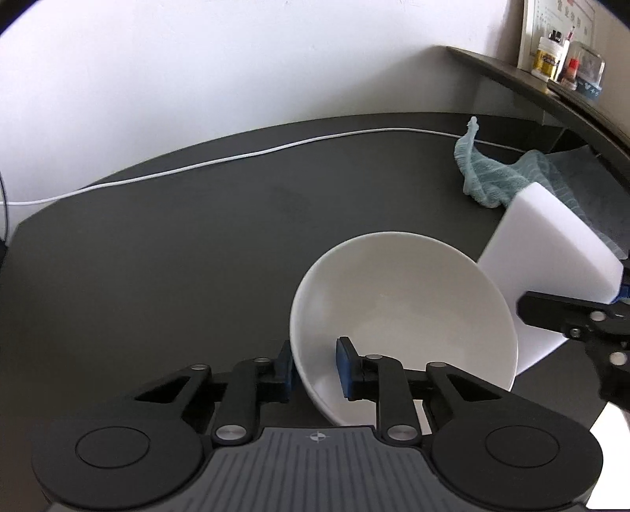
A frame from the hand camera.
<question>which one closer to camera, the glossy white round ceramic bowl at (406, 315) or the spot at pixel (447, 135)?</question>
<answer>glossy white round ceramic bowl at (406, 315)</answer>
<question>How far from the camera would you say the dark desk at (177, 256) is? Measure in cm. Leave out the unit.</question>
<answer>24.8</answer>
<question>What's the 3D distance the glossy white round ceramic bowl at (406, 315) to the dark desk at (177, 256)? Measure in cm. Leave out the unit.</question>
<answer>20.1</answer>
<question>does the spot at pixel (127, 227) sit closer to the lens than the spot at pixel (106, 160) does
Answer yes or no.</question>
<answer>yes</answer>
